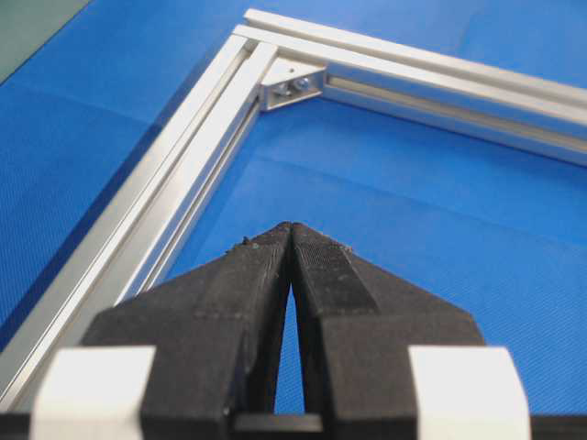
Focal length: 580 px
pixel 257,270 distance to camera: 10.2 centimeters.
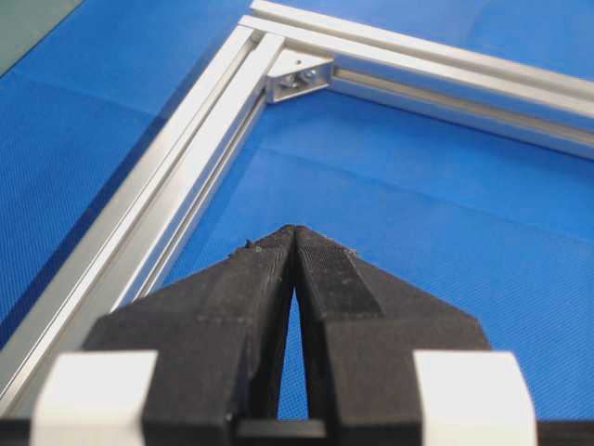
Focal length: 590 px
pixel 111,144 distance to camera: 29.2 centimeters.
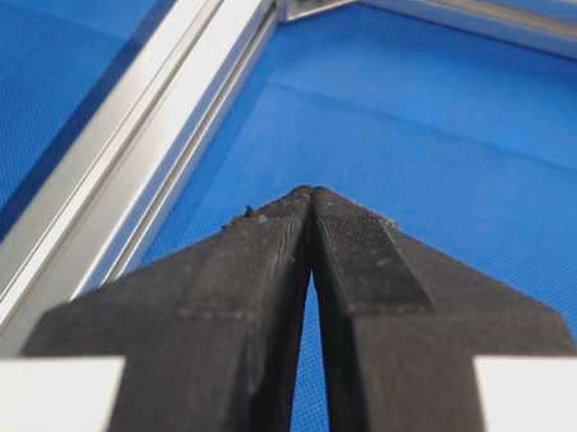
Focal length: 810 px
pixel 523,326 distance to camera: 7.3 centimeters.
